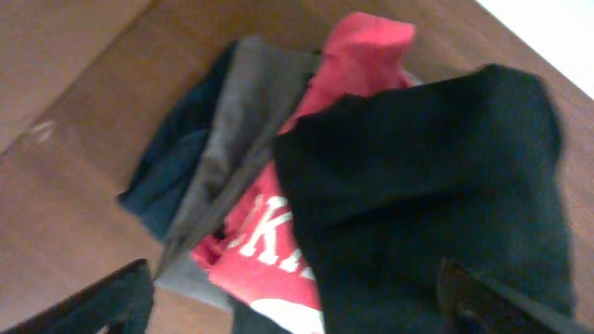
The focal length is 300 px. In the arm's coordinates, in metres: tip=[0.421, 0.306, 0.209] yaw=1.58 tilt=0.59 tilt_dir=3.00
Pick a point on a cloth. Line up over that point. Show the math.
Cloth: pixel (256, 265)
Where the gripper would land: (283, 244)
Gap right in the image: about -0.015 m
Gap up in the image: about -0.013 m
Image right, in the arm's axes = (cos(yaw), sin(yaw)) = (cos(1.58), sin(1.58)) = (-0.009, 1.000)
Image up, in the arm's axes = (-sin(yaw), cos(yaw)) = (-1.000, -0.009)
Move = gap right * image right + gap up * image up = -0.015 * (-0.009, 1.000) + (-0.013) * (-1.000, -0.009) = (0.013, -0.015) m
Target = tip + move = (0.421, 0.306) + (0.013, -0.015) = (0.434, 0.291) m
Length of the move = sqrt(0.013^2 + (-0.015)^2) = 0.01985 m
Lined up before the move (within 0.02 m)? 0.01985 < 0.02, so yes
